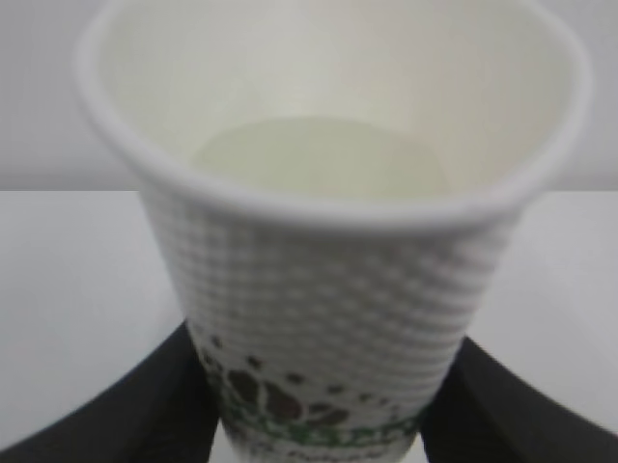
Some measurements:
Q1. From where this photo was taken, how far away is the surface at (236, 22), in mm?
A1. Around 107 millimetres

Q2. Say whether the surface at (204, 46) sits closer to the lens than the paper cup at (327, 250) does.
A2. No

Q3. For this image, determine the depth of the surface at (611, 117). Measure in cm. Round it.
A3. Around 29 centimetres

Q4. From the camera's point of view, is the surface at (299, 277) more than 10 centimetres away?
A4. No

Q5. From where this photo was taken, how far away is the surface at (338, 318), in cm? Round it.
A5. Around 6 centimetres

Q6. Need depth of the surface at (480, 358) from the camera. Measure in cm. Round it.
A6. Around 9 centimetres

